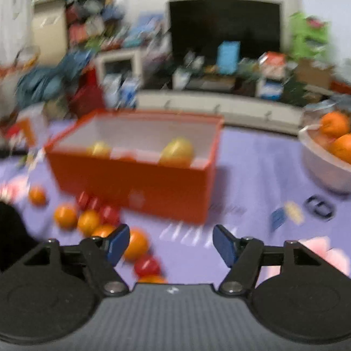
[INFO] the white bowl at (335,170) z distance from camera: 0.288m
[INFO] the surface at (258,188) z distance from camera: 0.354m
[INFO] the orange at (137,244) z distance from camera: 0.229m
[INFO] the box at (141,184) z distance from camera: 0.261m
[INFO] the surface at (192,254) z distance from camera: 0.250m
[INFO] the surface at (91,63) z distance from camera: 1.650m
